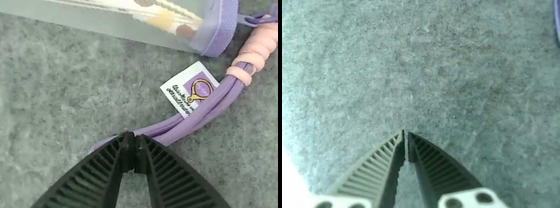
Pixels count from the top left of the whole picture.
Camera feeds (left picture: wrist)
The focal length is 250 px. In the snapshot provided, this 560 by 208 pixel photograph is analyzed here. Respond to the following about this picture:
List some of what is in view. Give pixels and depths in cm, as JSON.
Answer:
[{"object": "small white label", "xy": [190, 88], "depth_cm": 14.2}]

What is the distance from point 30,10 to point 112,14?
0.144ft

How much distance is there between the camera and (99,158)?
0.107 meters

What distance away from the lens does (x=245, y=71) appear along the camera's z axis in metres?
0.135

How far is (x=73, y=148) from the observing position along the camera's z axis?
0.136 m

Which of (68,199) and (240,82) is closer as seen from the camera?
(68,199)

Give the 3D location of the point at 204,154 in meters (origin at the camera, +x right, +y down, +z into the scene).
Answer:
(0.037, 0.029, 0.140)

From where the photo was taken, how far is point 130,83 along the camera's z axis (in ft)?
0.461

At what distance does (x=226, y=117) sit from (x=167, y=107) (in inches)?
1.40

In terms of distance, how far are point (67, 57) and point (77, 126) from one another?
0.038 m

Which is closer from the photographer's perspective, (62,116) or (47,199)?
(47,199)

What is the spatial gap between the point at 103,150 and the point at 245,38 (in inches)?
4.22

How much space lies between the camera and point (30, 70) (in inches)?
5.40

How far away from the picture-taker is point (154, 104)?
0.141 metres

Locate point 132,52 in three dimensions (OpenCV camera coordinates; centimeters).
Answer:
(-0.3, -3.0, 14.2)

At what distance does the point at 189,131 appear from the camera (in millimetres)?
136

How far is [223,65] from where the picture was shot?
0.477 feet

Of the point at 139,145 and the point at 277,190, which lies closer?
the point at 139,145
